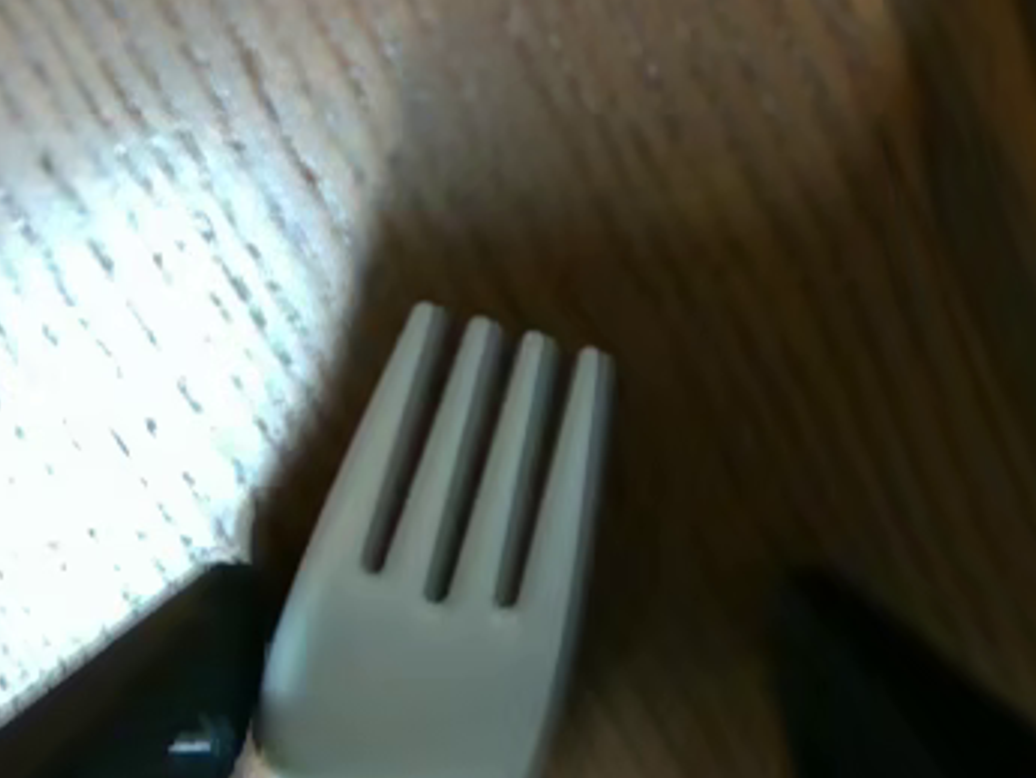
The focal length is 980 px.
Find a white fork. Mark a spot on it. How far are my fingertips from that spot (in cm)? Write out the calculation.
Where the fingertips would meet: at (496, 617), depth ≈ 9.5 cm
White fork: at (415, 680), depth ≈ 8.4 cm
Forward = object depth - fingertip depth = 8.4 - 9.5 = -1.1 cm
Right of the fingertips ≈ -0.7 cm
Down from the fingertips ≈ 0.2 cm
Total distance = √(forward² + right² + down²) = √((-1.1)² + (-0.7)² + 0.2²) = 1.3 cm
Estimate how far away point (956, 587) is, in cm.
9.5
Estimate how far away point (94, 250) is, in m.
0.09
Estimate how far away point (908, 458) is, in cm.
9.2
